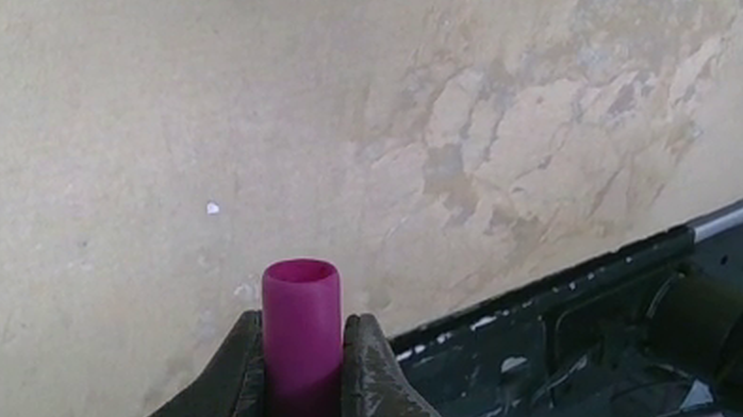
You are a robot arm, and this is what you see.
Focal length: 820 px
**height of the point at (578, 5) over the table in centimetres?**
approx. 0.0 centimetres

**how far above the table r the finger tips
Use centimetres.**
approx. 19.9 centimetres

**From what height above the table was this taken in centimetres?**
approx. 31.5 centimetres

